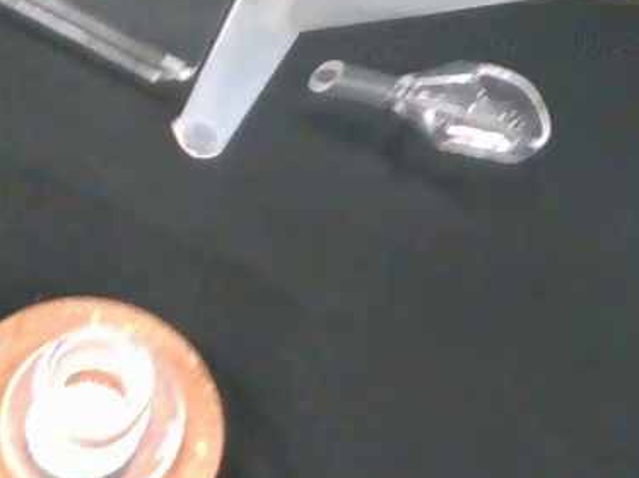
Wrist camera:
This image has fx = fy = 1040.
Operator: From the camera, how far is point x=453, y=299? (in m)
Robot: 0.406 m
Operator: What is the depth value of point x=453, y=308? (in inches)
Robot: 15.9 in
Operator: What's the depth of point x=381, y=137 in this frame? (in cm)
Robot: 43.0 cm
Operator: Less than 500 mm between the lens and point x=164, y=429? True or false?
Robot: true
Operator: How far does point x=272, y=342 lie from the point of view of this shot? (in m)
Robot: 0.367 m
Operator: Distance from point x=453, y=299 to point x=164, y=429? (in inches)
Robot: 5.7 in
